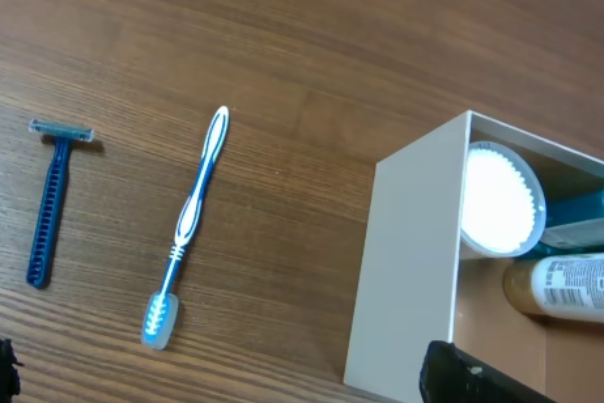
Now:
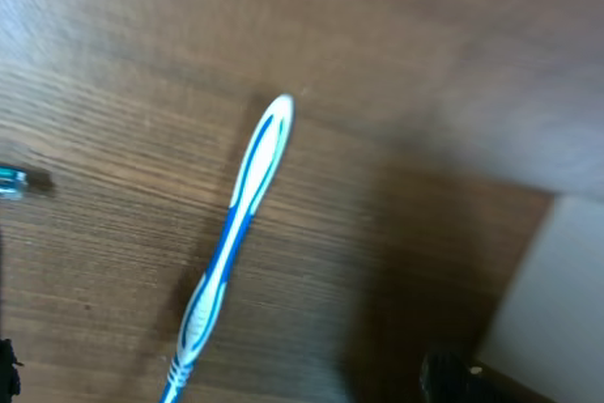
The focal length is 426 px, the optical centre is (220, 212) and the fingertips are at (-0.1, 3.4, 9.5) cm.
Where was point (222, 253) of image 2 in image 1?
[198, 182]
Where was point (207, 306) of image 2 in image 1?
[191, 213]
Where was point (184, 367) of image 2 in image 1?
[181, 247]
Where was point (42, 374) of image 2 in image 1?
[82, 269]
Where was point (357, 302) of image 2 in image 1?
[281, 224]
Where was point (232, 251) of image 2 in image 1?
[203, 182]
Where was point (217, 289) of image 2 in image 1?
[197, 204]
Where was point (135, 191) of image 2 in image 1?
[148, 153]
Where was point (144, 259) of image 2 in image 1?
[152, 192]
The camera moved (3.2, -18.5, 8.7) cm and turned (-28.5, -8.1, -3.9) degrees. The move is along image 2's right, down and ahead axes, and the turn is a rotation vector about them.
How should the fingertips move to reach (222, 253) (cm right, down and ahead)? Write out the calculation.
In image 1: (198, 182)
Lens distortion: small
Without the rotation = (198, 182) rotated by (28.5, 8.1, 3.9) degrees = (272, -60)
Parallax in y = -60 − 253 = -313 px
Pixels from centre = -60 − 212 = -272 px
Depth = (focal length × move down − pixels from centre × move ahead) / parallax = (426 × (-18.5) − (-272) × 8.7) / (-313) = (-7881 − (-2366.4)) / (-313) = -5514.6 / (-313) = 17.6 cm
Right of the camera = (x − centre x) × depth / focal length = (222 − 220) × 17.6 / 426 = 0.1 cm
Down from the camera = (y − centre y) × depth / focal length = (253 − 212) × 17.6 / 426 = 1.7 cm
Offset = (right, down, depth) − fingertips = (0.1, 1.7, 17.6) − (-0.1, 3.4, 9.5) = (0.2, -1.7, 8.1) cm
Between the fingers? no
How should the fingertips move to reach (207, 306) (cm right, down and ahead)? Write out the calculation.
In image 1: (191, 213)
Lens distortion: small
Without the rotation = (191, 213) rotated by (28.5, 8.1, 3.9) degrees = (261, -18)
Parallax in y = -18 − 306 = -324 px
Pixels from centre = -18 − 212 = -230 px
Depth = (focal length × move down − pixels from centre × move ahead) / parallax = (426 × (-18.5) − (-230) × 8.7) / (-324) = (-7881 − (-2001)) / (-324) = -5880 / (-324) = 18.1 cm
Right of the camera = (x − centre x) × depth / focal length = (207 − 220) × 18.1 / 426 = -0.6 cm
Down from the camera = (y − centre y) × depth / focal length = (306 − 212) × 18.1 / 426 = 4.0 cm
Offset = (right, down, depth) − fingertips = (-0.6, 4.0, 18.1) − (-0.1, 3.4, 9.5) = (-0.5, 0.6, 8.6) cm
Between the fingers? no
